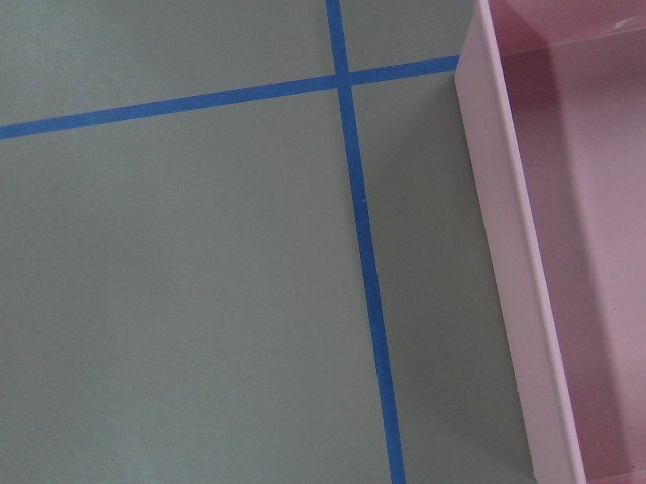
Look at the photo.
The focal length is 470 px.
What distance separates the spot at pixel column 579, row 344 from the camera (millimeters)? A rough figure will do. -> About 325 mm.
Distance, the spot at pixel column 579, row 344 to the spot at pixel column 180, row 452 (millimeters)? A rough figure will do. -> About 294 mm.
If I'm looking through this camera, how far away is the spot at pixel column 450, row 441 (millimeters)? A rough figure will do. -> About 330 mm.
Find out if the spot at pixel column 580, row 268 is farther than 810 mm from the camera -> No.
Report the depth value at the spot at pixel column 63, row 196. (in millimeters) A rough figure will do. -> About 351 mm.
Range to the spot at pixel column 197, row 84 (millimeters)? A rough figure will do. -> About 347 mm.
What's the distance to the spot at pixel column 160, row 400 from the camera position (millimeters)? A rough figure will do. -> About 343 mm.
